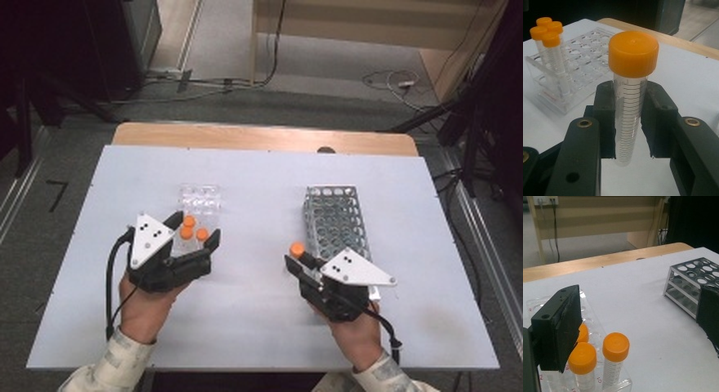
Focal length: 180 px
How distant is point (666, 182) from the orange-capped tube seen at (627, 107), in inches? Leave out the unit.
Answer:
6.2
Estimate the distance that separates point (591, 97) and point (601, 121). In inches, please. Leave out the unit.
Answer:
9.2
What's the z-distance of the orange-capped tube seen at (627, 107) from the camera, in inches? Leave out the unit.
Answer:
3.5
Range to point (570, 78), in inches? Leave out the unit.
Answer:
10.2
Find the distance between point (689, 20) and the camera. In inches, please. Leave out the unit.
Answer:
101.5
What is the true 3D distance from point (570, 78) to point (689, 20), in inches? Leave out the unit.
Answer:
109.0
How much distance separates the camera from point (694, 82), in inches? Leave out the unit.
Answer:
13.6
